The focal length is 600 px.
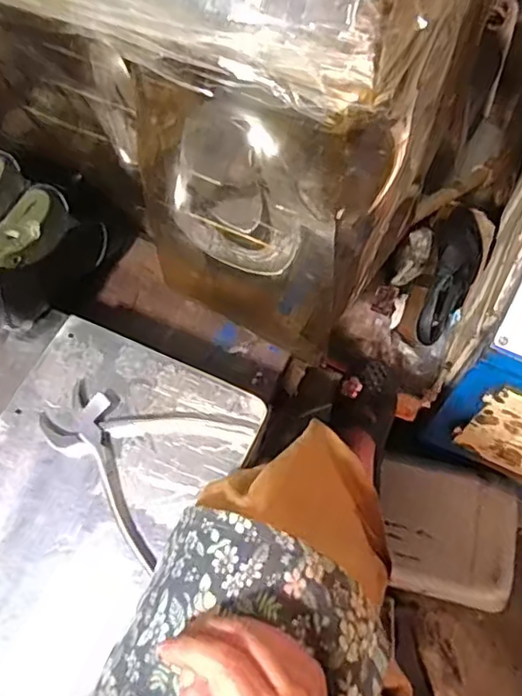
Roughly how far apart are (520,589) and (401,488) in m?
0.368

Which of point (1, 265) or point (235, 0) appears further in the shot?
point (1, 265)

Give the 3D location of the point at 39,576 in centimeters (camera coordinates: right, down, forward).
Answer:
(-18.3, 18.6, 52.6)

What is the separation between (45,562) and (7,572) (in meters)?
0.031

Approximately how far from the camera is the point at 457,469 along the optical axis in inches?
44.04

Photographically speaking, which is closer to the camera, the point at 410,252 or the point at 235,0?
the point at 235,0

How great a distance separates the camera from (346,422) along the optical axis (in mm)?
858

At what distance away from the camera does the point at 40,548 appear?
20.90 inches

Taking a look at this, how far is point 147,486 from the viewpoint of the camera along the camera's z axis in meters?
0.543

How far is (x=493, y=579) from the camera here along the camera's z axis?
1.039 meters

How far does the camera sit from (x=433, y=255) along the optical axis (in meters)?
0.993

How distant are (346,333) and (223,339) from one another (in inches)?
16.50

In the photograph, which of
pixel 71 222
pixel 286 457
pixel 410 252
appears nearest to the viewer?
pixel 286 457

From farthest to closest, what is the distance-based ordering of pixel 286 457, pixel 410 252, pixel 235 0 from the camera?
pixel 410 252
pixel 286 457
pixel 235 0

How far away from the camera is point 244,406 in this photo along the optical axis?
1.830 ft

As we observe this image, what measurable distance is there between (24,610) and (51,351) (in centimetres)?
22.1

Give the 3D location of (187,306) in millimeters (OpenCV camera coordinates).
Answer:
(-83, -50, 686)

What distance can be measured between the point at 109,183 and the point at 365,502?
43.2 centimetres

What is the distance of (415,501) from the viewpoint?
1.084m

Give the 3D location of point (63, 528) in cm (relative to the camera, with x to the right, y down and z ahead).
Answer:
(-16.8, 15.0, 53.6)

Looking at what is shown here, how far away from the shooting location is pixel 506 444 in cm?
91.9

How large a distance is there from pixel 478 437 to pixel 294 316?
0.452 meters

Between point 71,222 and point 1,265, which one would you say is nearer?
point 1,265
